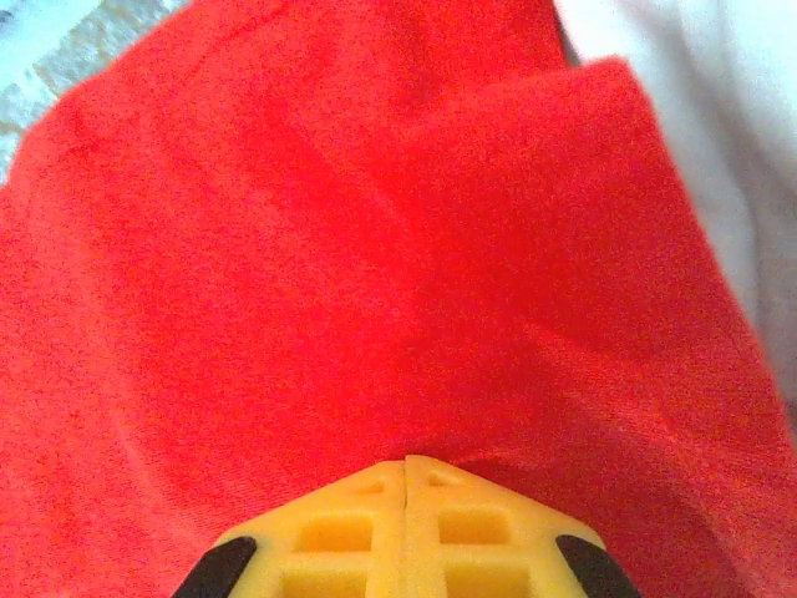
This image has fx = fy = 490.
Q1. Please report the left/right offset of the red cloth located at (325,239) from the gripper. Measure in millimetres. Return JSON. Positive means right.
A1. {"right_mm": -17}

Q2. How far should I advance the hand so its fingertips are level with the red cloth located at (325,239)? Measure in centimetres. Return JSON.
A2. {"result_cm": 3.1}

